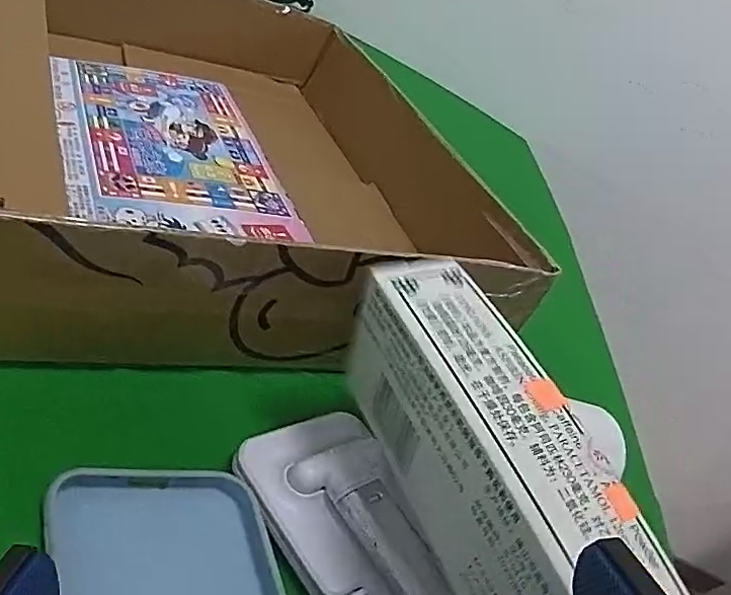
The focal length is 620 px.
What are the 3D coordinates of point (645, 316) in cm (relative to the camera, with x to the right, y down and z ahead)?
(59.2, 2.8, 123.4)

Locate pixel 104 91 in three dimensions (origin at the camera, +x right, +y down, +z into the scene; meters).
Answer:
(-0.136, -0.114, 0.303)

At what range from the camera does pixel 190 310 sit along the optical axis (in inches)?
8.78

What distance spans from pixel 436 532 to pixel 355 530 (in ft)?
0.10

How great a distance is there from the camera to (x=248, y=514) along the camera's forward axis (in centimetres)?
20.3

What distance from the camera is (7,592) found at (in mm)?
78

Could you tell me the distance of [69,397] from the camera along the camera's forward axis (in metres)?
0.21

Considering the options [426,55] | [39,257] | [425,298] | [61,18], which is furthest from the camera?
[426,55]

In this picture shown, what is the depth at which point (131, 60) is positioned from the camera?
43.8 centimetres

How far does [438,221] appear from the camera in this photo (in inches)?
15.94

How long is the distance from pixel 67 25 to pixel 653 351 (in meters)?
1.26

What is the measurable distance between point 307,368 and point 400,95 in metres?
0.25

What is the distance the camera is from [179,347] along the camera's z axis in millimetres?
236

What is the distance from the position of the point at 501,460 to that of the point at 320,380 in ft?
0.42

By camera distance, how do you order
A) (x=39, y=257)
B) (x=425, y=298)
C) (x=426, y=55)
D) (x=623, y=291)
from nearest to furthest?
1. (x=39, y=257)
2. (x=425, y=298)
3. (x=426, y=55)
4. (x=623, y=291)

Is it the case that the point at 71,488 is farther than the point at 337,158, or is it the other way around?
the point at 337,158

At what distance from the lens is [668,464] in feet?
4.77

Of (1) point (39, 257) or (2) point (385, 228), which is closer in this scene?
(1) point (39, 257)

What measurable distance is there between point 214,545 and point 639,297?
1.20 meters

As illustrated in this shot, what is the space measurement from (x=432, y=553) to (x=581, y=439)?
0.07 metres

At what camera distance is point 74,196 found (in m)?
0.23

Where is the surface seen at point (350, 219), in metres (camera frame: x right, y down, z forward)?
(-0.009, -0.051, 0.409)
